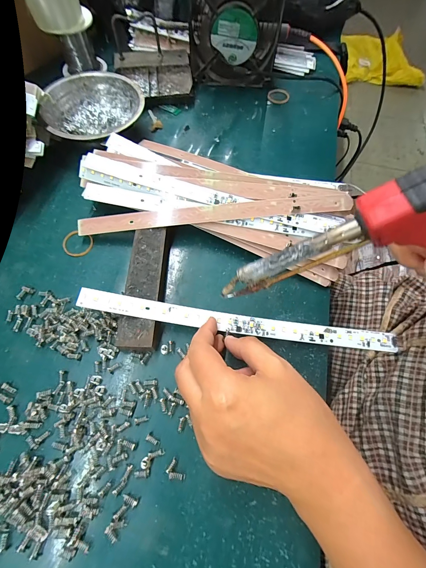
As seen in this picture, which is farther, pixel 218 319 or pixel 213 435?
pixel 218 319

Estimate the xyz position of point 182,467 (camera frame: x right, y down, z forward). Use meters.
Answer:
(-0.023, 0.142, 0.212)

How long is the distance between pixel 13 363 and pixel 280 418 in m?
0.23

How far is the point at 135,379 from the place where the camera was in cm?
23.8

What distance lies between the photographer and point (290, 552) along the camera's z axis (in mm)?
193

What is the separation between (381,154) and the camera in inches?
52.27

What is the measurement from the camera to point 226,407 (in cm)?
16.4

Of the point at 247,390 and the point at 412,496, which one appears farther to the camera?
the point at 412,496

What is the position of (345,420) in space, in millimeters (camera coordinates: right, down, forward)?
(147, 152, 305)

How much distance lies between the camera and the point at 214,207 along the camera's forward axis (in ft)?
0.92

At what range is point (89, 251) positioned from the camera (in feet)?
0.96

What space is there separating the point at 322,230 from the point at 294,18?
0.42 meters

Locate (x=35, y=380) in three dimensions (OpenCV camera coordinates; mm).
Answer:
(-151, 82, 234)

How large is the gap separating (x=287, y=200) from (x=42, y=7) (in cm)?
39.6

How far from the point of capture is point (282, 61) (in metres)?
0.44

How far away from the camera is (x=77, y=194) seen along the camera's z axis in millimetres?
324

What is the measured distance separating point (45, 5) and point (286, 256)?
1.472ft

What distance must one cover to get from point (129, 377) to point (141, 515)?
97 mm

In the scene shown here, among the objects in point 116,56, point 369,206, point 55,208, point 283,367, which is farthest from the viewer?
point 116,56

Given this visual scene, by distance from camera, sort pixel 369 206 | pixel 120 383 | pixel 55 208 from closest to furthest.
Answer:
pixel 369 206 < pixel 120 383 < pixel 55 208

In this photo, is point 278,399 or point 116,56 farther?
point 116,56

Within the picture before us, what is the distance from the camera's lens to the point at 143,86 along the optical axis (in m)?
0.40

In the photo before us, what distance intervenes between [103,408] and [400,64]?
2.23m
